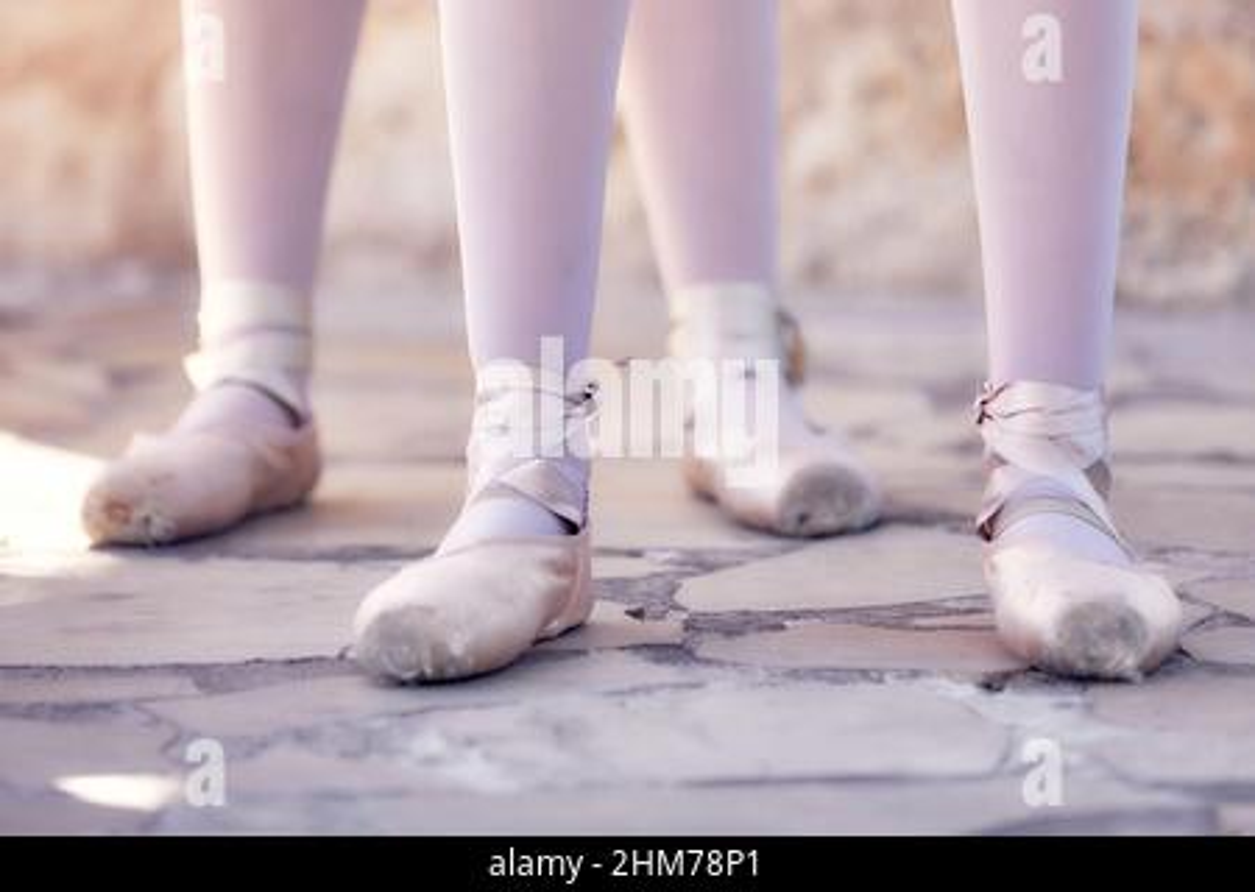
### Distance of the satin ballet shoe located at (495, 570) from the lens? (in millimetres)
1745mm

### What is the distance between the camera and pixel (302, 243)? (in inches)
87.5in

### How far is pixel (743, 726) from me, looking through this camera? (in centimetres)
162.6cm

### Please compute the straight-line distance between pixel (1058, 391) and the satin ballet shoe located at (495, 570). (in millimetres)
342mm

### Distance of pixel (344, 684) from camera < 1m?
no

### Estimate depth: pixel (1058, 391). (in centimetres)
185.1cm

